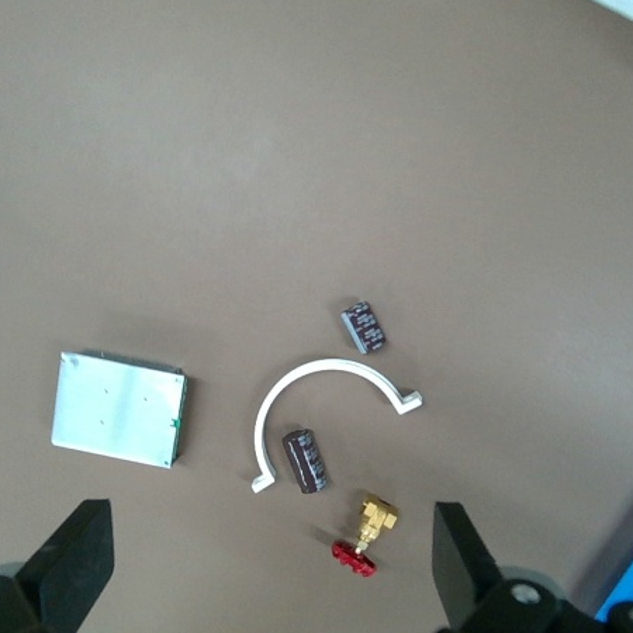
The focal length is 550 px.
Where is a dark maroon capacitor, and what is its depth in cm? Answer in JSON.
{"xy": [307, 463], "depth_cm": 55.9}
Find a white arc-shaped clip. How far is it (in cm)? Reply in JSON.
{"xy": [410, 403], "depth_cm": 55.0}
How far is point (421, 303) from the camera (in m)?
0.56
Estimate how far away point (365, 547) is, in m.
0.57
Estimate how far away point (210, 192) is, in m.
0.57
